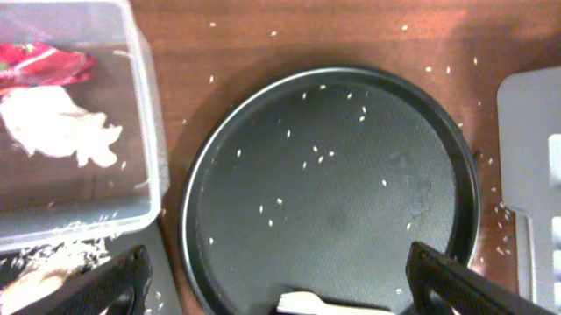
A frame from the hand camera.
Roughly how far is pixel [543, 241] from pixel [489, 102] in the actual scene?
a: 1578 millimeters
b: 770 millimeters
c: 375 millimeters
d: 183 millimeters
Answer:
d
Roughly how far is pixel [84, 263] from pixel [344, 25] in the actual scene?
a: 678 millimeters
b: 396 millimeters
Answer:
b
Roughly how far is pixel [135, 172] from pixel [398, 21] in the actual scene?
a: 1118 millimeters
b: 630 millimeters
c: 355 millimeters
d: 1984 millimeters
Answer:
c
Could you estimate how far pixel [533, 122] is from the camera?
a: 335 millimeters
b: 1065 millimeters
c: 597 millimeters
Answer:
a
